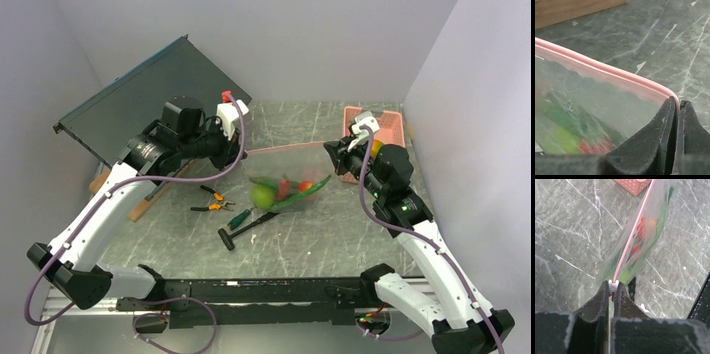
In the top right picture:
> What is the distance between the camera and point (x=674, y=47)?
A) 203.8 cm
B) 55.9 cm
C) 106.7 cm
B)
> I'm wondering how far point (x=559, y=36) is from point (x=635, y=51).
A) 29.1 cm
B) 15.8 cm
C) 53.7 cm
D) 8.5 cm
B)
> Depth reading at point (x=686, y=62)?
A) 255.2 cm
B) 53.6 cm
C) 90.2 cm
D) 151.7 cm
B)
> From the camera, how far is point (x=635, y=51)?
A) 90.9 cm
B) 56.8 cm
B)
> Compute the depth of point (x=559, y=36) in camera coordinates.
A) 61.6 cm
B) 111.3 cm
A)
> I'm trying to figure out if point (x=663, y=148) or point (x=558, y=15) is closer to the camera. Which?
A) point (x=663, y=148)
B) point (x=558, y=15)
A)
